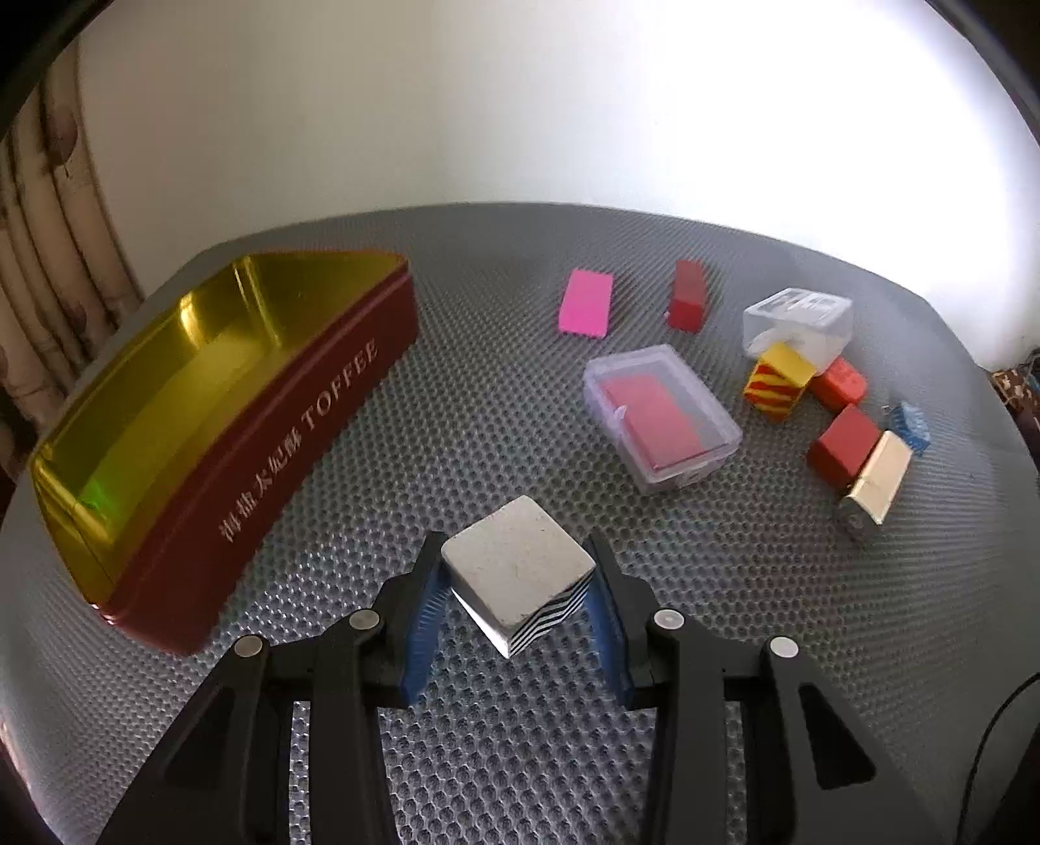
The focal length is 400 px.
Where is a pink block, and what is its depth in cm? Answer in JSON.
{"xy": [586, 300], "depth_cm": 27.3}
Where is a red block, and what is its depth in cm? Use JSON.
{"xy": [846, 444], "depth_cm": 17.7}
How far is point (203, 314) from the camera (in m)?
0.22
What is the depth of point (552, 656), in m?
0.14
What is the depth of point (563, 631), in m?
0.15
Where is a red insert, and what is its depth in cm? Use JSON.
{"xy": [662, 432], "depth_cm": 18.7}
